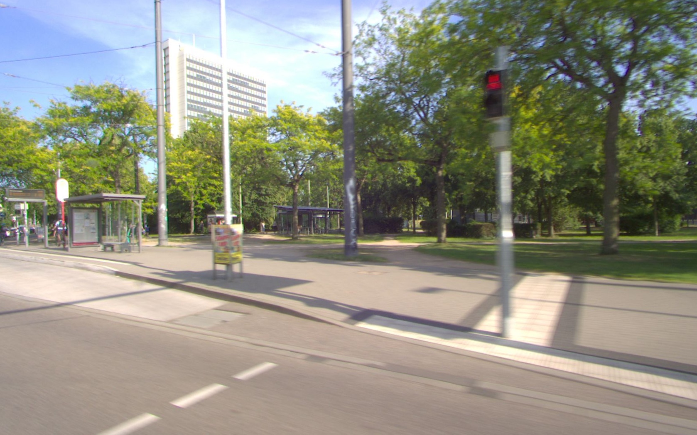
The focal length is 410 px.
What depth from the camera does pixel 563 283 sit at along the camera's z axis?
8.64 m

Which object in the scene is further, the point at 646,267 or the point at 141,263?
the point at 141,263

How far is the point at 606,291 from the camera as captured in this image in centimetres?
766

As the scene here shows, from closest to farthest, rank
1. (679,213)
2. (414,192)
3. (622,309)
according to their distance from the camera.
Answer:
(622,309) < (679,213) < (414,192)

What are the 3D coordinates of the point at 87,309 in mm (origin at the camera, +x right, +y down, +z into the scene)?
(-4753, 1616, 7351)

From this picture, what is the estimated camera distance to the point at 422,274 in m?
10.3

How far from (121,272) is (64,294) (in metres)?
2.59

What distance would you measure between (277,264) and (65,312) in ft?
21.5

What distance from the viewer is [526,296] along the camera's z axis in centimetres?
742

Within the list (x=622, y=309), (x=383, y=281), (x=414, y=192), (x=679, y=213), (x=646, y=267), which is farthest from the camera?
(x=414, y=192)

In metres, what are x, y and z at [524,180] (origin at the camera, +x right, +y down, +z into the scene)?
(14.85, -2.99, 34.60)

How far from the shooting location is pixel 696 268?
10422 millimetres

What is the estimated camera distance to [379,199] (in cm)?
5619

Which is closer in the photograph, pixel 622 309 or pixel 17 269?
pixel 622 309

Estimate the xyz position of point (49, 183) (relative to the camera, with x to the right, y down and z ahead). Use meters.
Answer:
(-28.95, -3.20, 39.21)

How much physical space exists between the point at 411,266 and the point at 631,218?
110 feet

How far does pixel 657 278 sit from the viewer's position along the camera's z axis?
887cm

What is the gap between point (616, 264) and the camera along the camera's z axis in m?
11.5

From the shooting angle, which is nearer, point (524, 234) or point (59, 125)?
point (59, 125)

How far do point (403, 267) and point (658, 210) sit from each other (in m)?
34.6

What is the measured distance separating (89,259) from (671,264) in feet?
60.8

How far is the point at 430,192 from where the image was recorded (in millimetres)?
48403

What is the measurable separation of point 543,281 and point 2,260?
20382 millimetres
